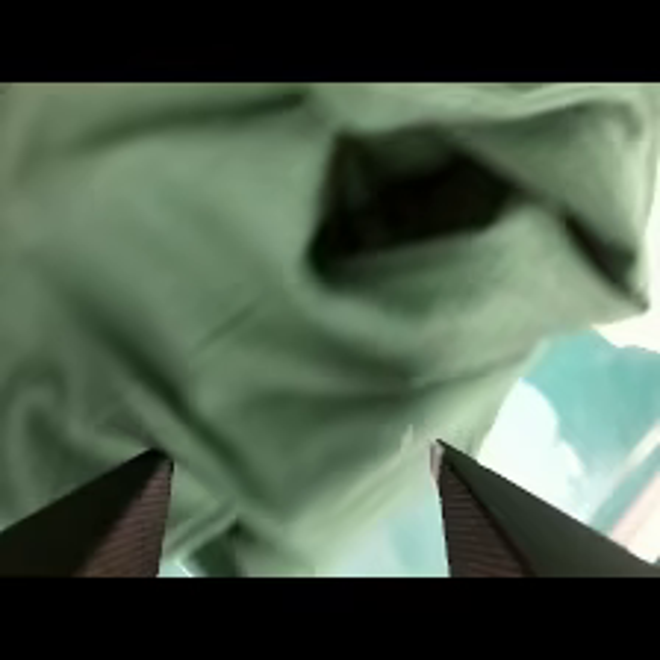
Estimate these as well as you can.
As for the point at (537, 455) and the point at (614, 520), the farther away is the point at (614, 520).
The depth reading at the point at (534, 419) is 13.0in.
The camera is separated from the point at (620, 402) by 14.6in.
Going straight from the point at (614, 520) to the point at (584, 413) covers 3.4in.
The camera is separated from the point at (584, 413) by 14.0in.
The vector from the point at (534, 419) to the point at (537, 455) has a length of 0.8in.
